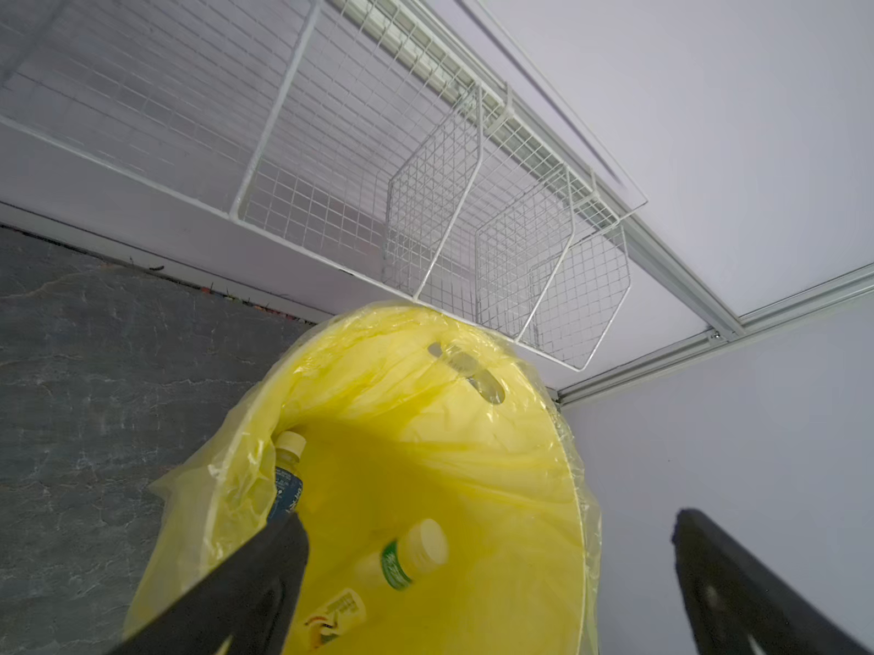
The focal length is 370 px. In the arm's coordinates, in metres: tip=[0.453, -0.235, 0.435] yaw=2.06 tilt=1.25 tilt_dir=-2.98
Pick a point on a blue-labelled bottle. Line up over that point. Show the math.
Blue-labelled bottle: pixel (288, 479)
Where the gripper would land: (162, 607)
Error right in the picture ≈ 0.054 m
Error up in the picture ≈ 0.098 m
Picture right, in the arm's axes = (cos(yaw), sin(yaw)) = (cos(2.06), sin(2.06)) = (-0.470, 0.883)
Picture up, in the arm's axes = (-sin(yaw), cos(yaw)) = (-0.883, -0.470)
Move = error right × picture right + error up × picture up = 0.054 × (-0.470, 0.883) + 0.098 × (-0.883, -0.470) = (-0.112, 0.002) m
Target = tip + move = (0.453, -0.235) + (-0.112, 0.002) = (0.341, -0.233) m
Length of the move = √((-0.112)² + 0.002²) = 0.112 m
Already lined up (within 0.02 m)? 0.112 ≥ 0.02, so no
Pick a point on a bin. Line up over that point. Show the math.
Bin: pixel (461, 434)
Where the gripper would land: (162, 607)
Error right in the picture ≈ 0.168 m
Error up in the picture ≈ 0.132 m
Picture right, in the arm's axes = (cos(yaw), sin(yaw)) = (cos(2.06), sin(2.06)) = (-0.470, 0.883)
Picture up, in the arm's axes = (-sin(yaw), cos(yaw)) = (-0.883, -0.470)
Move = error right × picture right + error up × picture up = 0.168 × (-0.470, 0.883) + 0.132 × (-0.883, -0.470) = (-0.196, 0.086) m
Target = tip + move = (0.453, -0.235) + (-0.196, 0.086) = (0.257, -0.149) m
Length of the move = √((-0.196)² + 0.086²) = 0.214 m
Already lined up (within 0.02 m)? 0.214 ≥ 0.02, so no
